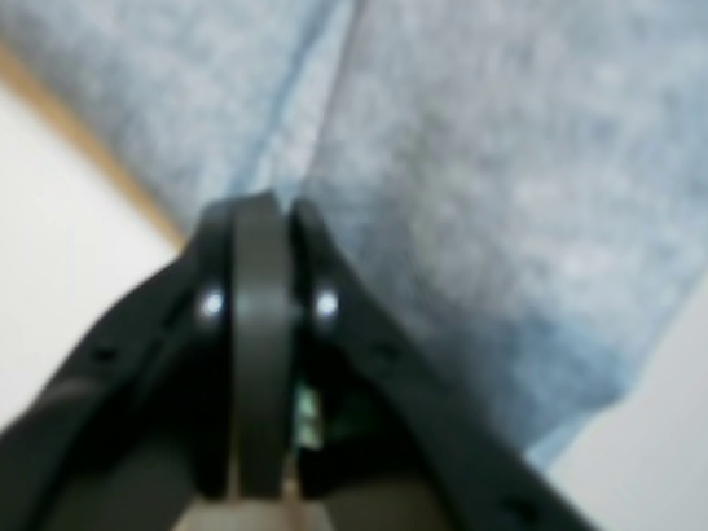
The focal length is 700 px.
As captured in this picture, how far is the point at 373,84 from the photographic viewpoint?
0.376ft

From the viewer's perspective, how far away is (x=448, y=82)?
11.2 cm

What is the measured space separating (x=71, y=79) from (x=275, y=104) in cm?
3.5

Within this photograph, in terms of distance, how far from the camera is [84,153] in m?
0.117

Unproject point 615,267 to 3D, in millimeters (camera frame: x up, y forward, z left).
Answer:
(0, 110, -38)

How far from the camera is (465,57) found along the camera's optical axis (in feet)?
0.362

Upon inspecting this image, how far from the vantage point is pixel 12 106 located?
116mm

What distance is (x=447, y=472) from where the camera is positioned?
0.068 metres

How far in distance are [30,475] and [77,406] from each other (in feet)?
0.036

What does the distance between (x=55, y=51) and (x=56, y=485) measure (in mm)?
79

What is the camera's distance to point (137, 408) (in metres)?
0.077

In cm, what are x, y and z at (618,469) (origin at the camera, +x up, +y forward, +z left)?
(-3.3, 12.1, -4.2)

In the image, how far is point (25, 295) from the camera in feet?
0.411

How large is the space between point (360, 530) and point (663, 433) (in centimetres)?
5.8

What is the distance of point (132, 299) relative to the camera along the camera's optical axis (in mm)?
93

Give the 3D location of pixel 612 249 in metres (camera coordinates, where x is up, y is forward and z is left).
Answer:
(0.002, 0.109, -0.037)

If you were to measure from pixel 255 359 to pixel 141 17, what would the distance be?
0.061 metres
